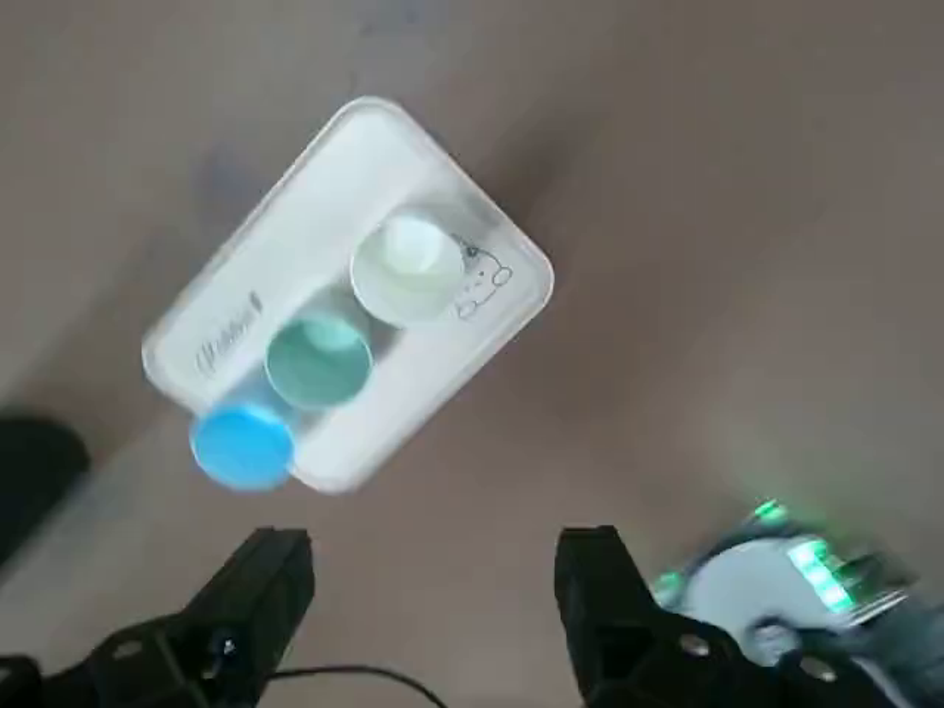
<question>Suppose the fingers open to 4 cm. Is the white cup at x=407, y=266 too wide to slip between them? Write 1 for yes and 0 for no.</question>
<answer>1</answer>
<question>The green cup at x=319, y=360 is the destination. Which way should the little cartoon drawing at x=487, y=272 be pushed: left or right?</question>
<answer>Left.</answer>
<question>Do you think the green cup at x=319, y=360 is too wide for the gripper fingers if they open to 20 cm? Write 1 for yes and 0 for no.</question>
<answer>0</answer>
